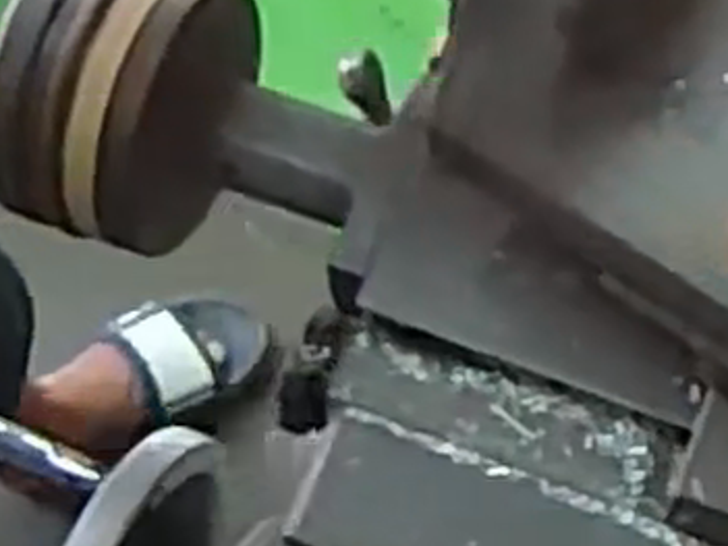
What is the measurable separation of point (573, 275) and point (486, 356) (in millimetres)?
38

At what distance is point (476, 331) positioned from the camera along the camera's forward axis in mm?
486

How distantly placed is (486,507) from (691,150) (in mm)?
136

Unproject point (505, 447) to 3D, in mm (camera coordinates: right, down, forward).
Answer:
(44, 55, 482)

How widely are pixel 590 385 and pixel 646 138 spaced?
9.8 cm

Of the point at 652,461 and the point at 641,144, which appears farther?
the point at 652,461

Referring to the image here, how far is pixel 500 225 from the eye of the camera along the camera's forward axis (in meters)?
0.493

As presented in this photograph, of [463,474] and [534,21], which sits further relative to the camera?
[463,474]

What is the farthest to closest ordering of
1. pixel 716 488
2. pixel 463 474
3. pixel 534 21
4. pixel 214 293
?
pixel 214 293, pixel 463 474, pixel 716 488, pixel 534 21

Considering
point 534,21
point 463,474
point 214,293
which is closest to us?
point 534,21

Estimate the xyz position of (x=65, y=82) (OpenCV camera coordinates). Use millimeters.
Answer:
(-96, -61, 506)

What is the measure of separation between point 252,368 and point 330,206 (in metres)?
0.948

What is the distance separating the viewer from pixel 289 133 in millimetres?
513

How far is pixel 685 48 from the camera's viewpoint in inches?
16.03

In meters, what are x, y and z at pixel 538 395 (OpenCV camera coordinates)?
(0.055, 0.039, 0.486)

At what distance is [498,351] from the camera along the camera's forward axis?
484mm

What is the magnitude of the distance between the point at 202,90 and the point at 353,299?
8.9cm

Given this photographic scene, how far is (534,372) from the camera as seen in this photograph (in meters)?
0.483

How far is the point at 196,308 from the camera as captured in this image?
4.803 feet

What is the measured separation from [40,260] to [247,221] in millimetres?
194

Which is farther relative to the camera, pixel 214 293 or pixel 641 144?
pixel 214 293

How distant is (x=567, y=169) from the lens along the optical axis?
16.26 inches

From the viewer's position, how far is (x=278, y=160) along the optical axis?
1.693ft
